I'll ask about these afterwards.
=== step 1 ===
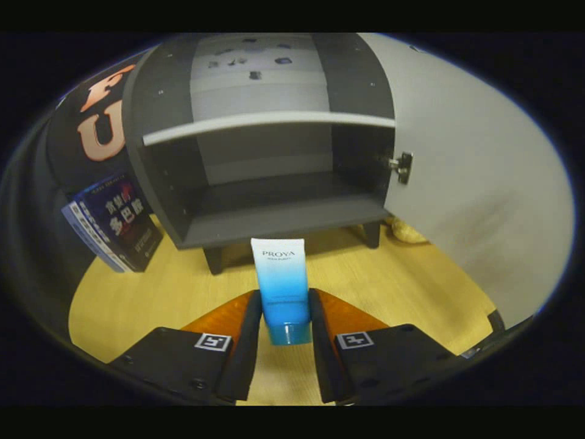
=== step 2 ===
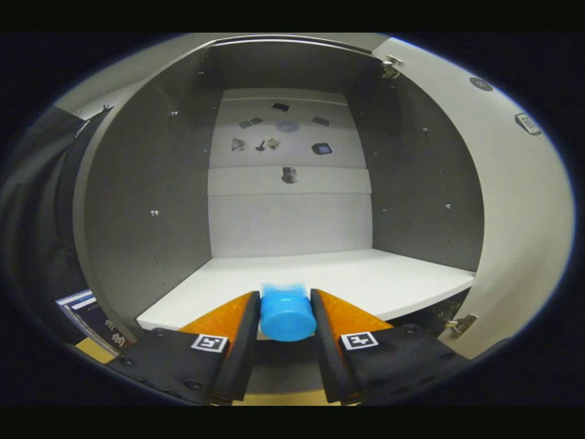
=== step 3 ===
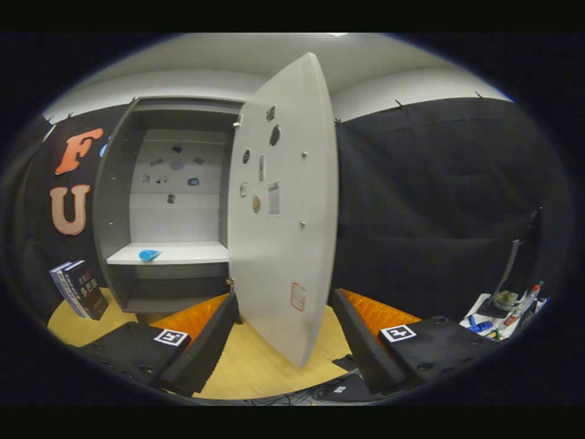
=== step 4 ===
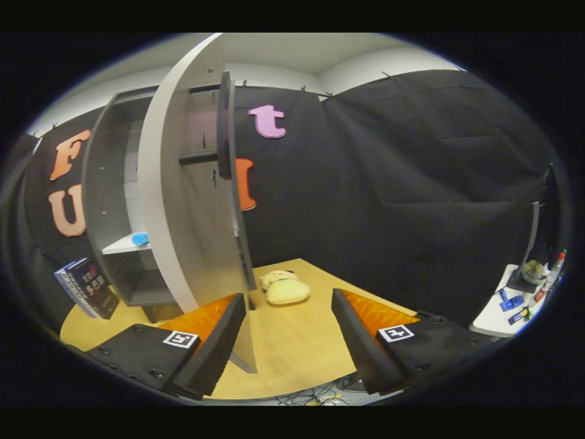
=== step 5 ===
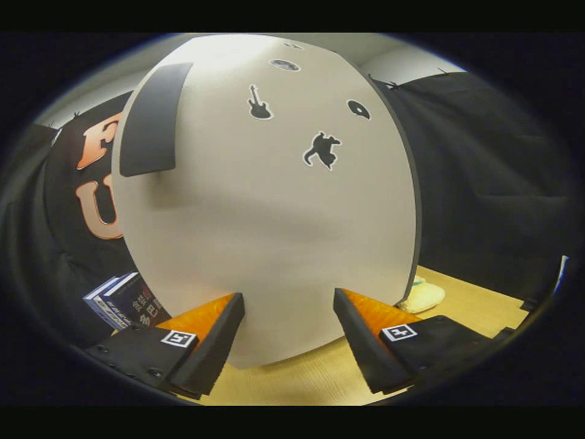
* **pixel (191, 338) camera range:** 71 mm.
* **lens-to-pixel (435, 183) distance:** 809 mm.
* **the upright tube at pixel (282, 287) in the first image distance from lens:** 140 mm.
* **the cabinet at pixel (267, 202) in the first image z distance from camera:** 501 mm.
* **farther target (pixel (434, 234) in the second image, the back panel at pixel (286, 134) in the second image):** The back panel at pixel (286, 134) in the second image.
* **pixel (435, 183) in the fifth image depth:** 809 mm.
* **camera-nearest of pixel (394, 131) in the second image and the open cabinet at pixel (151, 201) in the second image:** The open cabinet at pixel (151, 201) in the second image.
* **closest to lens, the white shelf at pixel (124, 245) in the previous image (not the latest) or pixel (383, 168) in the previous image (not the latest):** The white shelf at pixel (124, 245) in the previous image (not the latest).
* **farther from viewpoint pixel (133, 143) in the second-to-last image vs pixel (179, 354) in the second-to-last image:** Pixel (133, 143) in the second-to-last image.
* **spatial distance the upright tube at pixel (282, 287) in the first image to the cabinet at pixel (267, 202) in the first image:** 382 mm.
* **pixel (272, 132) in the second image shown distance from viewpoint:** 472 mm.
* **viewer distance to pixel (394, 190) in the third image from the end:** 1073 mm.
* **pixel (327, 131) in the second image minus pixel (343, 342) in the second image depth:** 428 mm.
